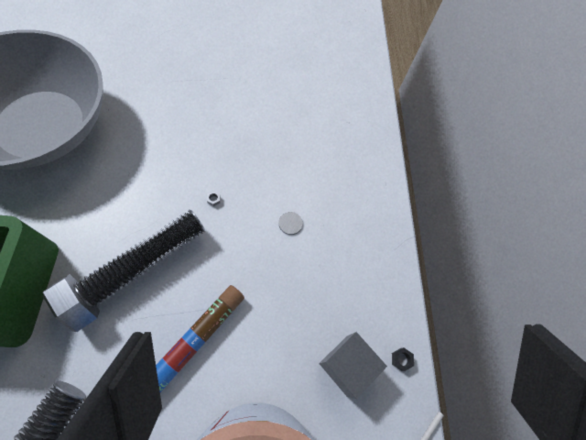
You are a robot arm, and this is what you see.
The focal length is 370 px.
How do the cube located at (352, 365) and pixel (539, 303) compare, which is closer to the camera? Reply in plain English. That's the cube located at (352, 365).
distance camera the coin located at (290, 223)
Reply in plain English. I'd say 28.0 centimetres.
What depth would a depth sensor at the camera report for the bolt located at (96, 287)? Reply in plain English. It's 23.1 centimetres away.
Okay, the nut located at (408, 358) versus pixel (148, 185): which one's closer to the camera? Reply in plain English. The closer one is the nut located at (408, 358).
